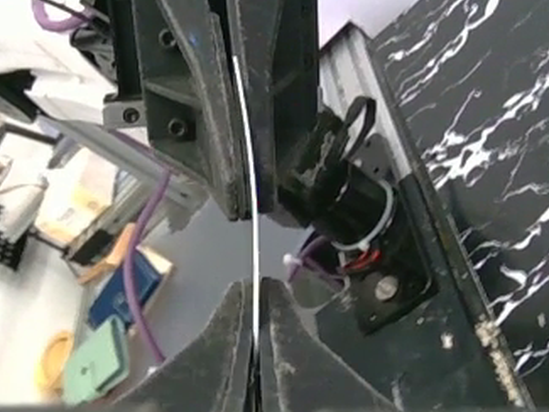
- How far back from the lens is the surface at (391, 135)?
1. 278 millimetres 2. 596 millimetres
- 2
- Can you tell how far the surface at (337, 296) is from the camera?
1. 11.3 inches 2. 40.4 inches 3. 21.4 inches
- 3
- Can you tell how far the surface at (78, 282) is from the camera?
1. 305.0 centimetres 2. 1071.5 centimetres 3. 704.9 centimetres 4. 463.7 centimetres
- 1
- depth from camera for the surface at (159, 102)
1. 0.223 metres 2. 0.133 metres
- 1
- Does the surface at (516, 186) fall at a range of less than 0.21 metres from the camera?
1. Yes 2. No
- 2
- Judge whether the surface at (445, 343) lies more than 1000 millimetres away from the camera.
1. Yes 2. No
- 2
